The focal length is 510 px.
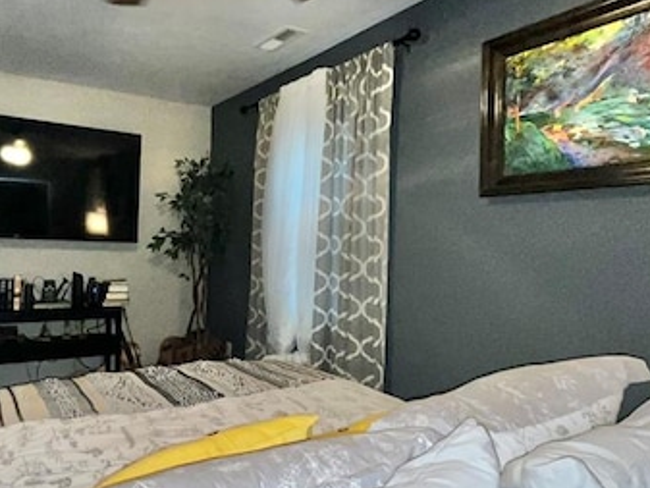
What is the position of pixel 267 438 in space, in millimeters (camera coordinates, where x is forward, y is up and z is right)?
(1193, -461, -148)

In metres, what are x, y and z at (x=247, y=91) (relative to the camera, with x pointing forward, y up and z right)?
(4.00, 1.19, -0.65)

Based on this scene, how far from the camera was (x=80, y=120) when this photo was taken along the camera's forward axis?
3.70m

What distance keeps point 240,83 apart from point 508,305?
2528 mm

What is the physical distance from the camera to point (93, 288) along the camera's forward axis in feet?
11.9

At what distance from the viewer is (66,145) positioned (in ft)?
11.6

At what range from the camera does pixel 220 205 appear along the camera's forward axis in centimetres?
411

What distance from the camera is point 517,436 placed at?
3.92ft

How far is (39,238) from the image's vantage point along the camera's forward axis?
344cm

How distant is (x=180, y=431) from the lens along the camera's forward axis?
4.95 feet

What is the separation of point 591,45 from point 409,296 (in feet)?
4.29

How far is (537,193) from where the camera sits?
90.8 inches

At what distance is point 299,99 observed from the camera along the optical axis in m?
3.30

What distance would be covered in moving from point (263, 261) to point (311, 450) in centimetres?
259

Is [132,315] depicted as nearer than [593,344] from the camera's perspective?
No

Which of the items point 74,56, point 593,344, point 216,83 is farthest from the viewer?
point 216,83

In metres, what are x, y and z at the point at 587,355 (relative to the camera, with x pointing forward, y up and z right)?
(2.15, -0.43, 0.95)

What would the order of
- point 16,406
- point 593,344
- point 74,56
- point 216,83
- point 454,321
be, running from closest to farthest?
point 16,406
point 593,344
point 454,321
point 74,56
point 216,83

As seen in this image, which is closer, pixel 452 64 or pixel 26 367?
pixel 452 64

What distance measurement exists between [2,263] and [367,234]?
2.63 metres

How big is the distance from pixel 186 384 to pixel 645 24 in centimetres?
210

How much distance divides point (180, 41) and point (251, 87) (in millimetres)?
982
